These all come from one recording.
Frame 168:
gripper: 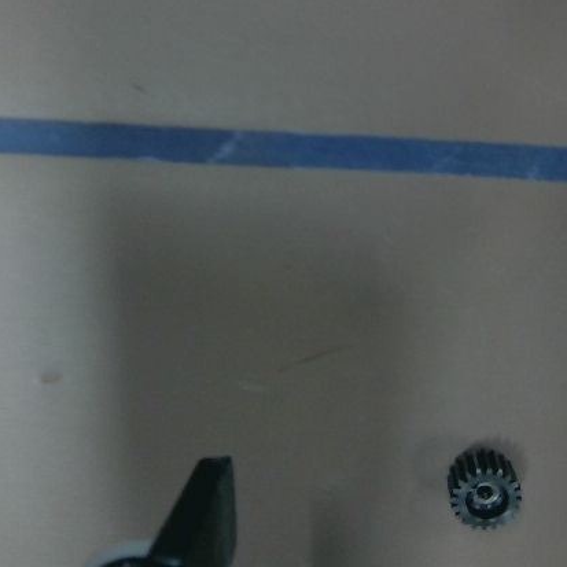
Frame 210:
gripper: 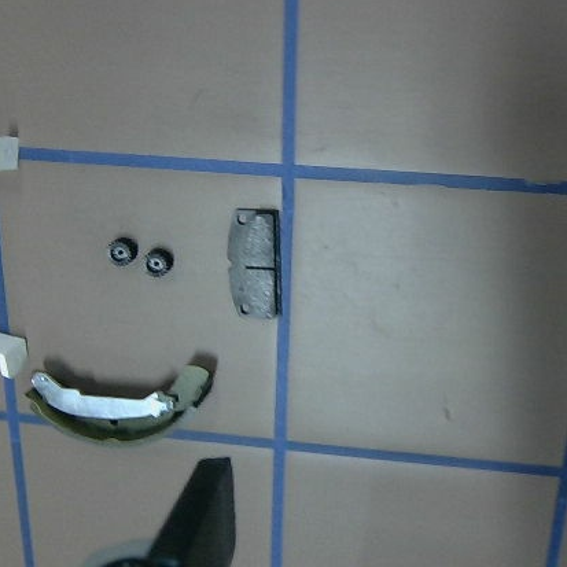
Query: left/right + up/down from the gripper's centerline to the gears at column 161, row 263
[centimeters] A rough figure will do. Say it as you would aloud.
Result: Nineteen centimetres to the left and zero centimetres up
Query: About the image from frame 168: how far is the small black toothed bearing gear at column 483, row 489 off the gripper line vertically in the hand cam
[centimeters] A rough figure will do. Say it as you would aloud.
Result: Two centimetres down
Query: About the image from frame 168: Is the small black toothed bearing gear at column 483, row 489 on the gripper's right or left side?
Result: Right
